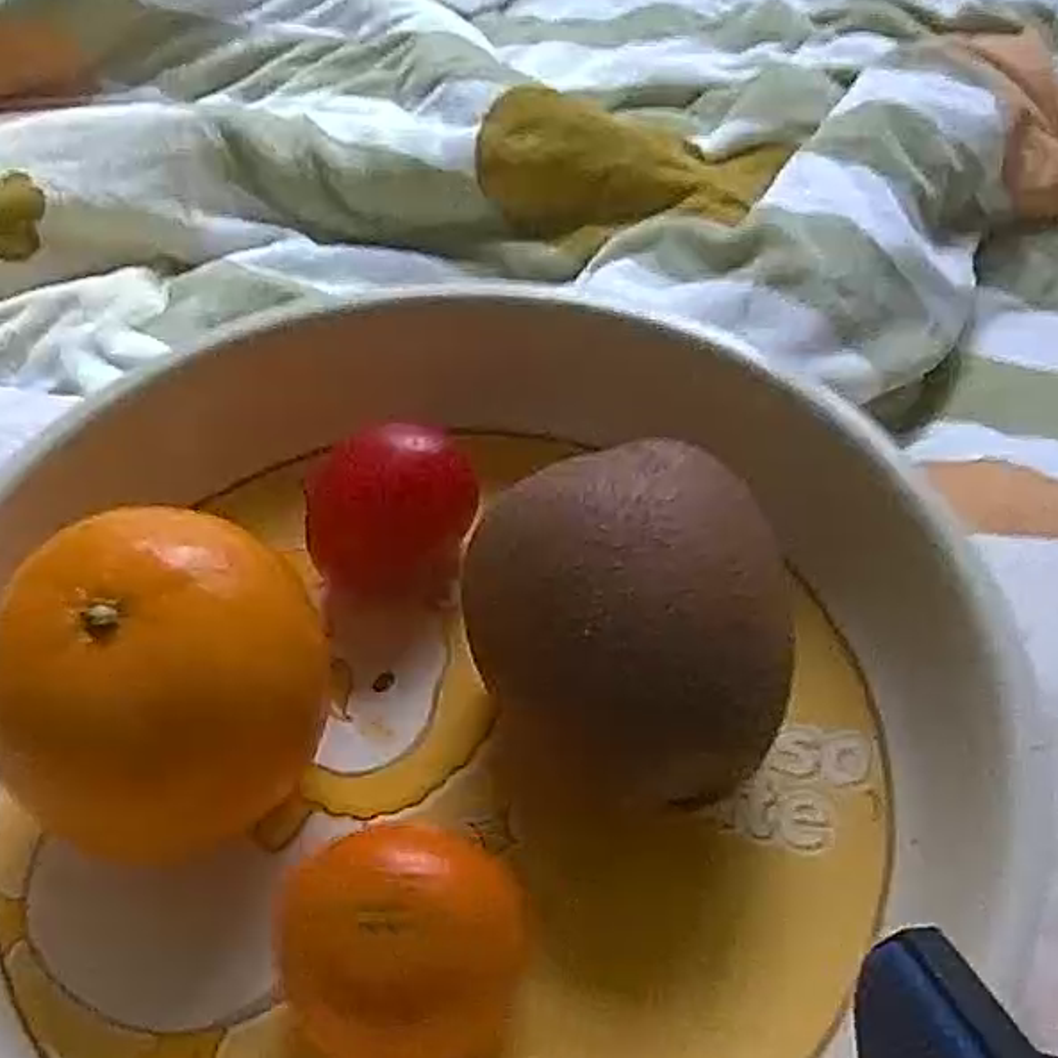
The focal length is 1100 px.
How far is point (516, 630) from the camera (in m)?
0.169
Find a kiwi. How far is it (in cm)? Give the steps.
Position in the image: (628, 589)
Edges: (590, 453), (677, 803)
Size in pixels = √((677 − 590)² + (803 − 453)²) = 361 px
Physical size ≈ 5.7 cm
Depth = focal length × physical size ÷ size in pixels = 1100 × 5.7 ÷ 361 = 17.4 cm
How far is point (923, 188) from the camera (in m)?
0.498
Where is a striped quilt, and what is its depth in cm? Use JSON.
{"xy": [341, 106], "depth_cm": 63.2}
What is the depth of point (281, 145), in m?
0.606
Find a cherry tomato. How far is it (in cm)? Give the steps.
Position in the image: (389, 500)
Edges: (392, 423), (392, 596)
Size in pixels = 596 − 423 = 173 px
Physical size ≈ 3.2 cm
Depth = focal length × physical size ÷ size in pixels = 1100 × 3.2 ÷ 173 = 20.3 cm
